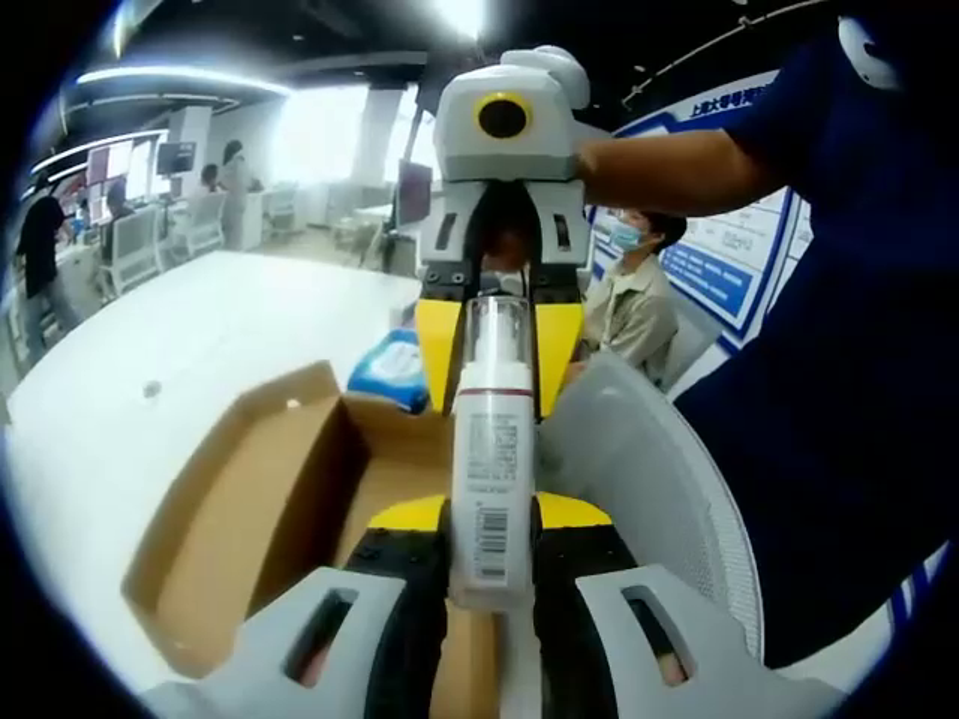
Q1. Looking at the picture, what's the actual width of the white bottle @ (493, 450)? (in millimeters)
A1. 28 mm

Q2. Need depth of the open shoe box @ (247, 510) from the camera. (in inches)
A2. 6.9 in

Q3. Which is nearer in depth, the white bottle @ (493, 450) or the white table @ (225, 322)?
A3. the white bottle

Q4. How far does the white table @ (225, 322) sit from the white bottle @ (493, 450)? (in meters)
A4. 0.678 m

